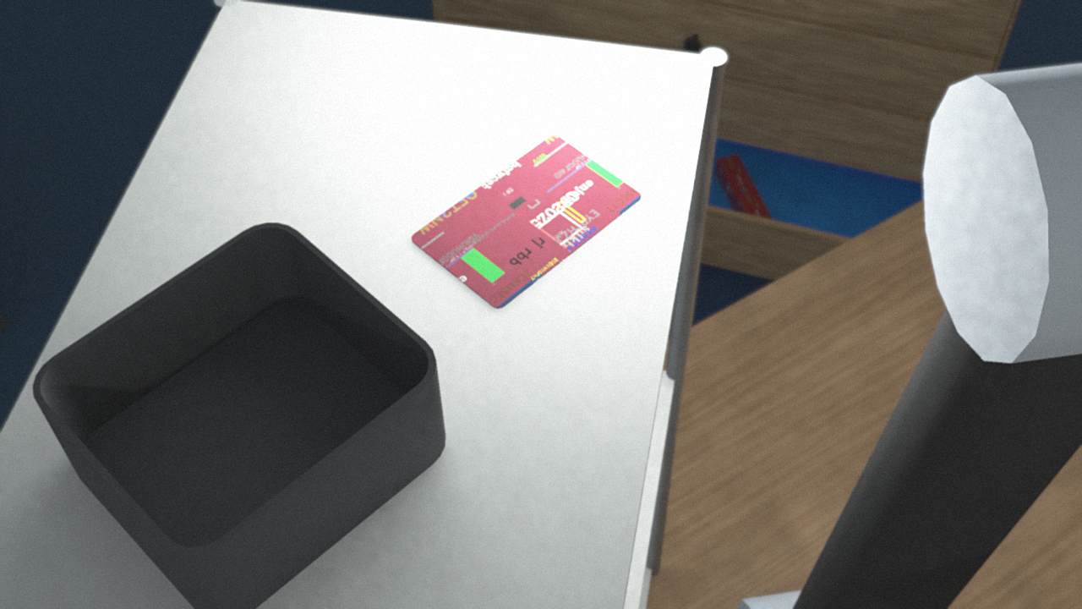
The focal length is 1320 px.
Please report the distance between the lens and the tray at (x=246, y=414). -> I'd estimate 490mm.
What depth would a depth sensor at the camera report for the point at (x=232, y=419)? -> I'd estimate 488mm.
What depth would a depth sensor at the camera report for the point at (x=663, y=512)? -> Roughly 942mm.
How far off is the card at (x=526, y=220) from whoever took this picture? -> Estimated at 550mm.
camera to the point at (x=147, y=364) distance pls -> 486mm or so.
